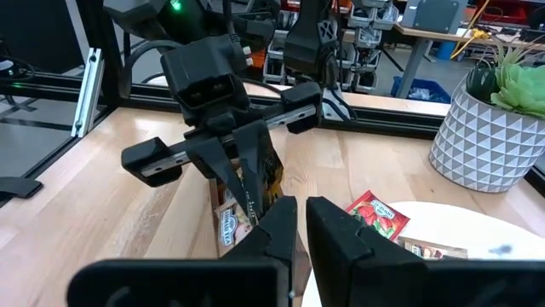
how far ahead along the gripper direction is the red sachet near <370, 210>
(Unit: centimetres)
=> The remaining forward travel before the fingers are even with the red sachet near <370, 210> is 20.3 centimetres.
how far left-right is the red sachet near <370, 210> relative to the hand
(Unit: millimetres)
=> With respect to the gripper tips, the lateral displacement of the red sachet near <370, 210> is 110 millimetres to the right.
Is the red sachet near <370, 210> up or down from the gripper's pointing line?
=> For pointing at the red sachet near <370, 210>, the required vertical shift in the gripper frame is down.
